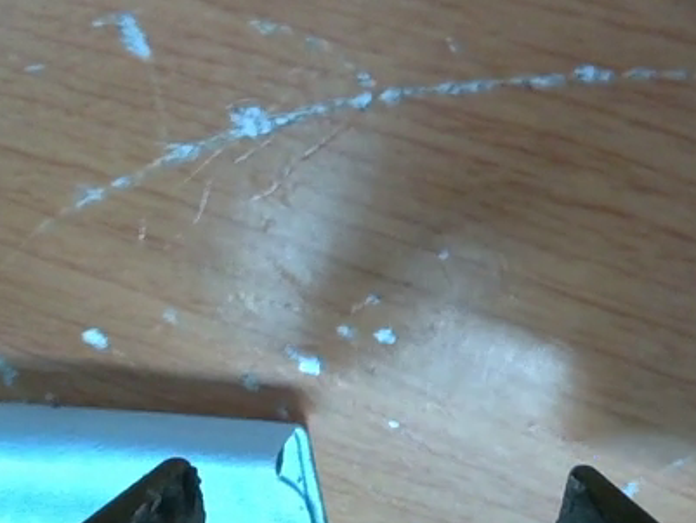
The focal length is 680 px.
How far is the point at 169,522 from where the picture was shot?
0.082 meters

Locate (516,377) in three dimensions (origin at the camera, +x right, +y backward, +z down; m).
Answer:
(0.026, -0.103, 0.018)

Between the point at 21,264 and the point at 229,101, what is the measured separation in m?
0.054

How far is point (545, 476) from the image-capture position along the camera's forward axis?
10.9 cm

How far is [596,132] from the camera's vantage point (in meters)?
0.085

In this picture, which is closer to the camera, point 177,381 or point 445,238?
point 445,238

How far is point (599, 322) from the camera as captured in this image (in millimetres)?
95

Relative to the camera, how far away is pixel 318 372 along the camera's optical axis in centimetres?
11.4

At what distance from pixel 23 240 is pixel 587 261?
9.5 centimetres

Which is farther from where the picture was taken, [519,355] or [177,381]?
[177,381]

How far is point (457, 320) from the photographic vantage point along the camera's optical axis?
0.334ft

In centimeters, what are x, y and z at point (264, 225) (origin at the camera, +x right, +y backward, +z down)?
(-1.3, -10.5, -0.6)

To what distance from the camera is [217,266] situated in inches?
4.36

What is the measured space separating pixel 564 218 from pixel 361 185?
1.12 inches

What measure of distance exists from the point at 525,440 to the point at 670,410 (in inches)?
0.88

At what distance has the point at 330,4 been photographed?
88 mm

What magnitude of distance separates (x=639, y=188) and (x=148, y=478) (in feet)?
0.237

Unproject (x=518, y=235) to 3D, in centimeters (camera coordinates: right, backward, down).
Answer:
(2.4, -9.4, -0.4)

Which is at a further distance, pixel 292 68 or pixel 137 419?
pixel 137 419

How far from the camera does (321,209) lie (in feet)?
0.331
